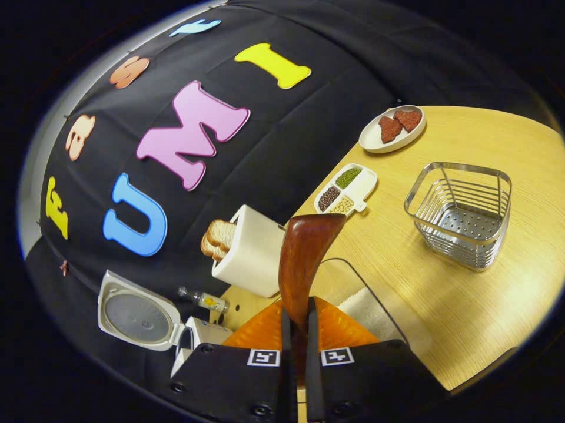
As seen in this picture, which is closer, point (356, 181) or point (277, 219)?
point (356, 181)

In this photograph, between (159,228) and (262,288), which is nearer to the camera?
(262,288)

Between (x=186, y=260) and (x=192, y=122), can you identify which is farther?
(x=186, y=260)

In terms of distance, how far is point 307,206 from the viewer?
21.32 inches

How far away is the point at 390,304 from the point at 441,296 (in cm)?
6.9

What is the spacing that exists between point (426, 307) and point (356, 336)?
141mm

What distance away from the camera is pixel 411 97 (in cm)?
51.5

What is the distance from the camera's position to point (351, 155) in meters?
0.495

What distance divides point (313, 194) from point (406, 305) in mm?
442

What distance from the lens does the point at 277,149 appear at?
60.5cm

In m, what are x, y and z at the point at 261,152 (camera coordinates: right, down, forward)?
(-0.072, -0.224, 0.601)

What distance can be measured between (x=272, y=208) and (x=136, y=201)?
55.0 cm

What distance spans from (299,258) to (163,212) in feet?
2.275

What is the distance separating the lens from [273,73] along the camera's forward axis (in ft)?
1.639

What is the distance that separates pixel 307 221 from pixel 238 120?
0.602 m

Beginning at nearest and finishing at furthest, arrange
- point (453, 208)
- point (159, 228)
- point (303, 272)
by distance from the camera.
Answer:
point (303, 272) < point (453, 208) < point (159, 228)

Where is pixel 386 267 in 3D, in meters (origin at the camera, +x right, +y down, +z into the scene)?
(0.144, 0.089, 0.223)

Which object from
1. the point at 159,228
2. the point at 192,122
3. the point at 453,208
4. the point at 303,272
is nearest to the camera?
the point at 303,272

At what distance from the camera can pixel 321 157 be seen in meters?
0.634

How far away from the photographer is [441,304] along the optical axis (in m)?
0.123

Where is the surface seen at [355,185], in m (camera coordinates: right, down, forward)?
(0.156, -0.063, 0.379)

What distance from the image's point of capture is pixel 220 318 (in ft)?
1.936

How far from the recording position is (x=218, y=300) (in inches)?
22.22
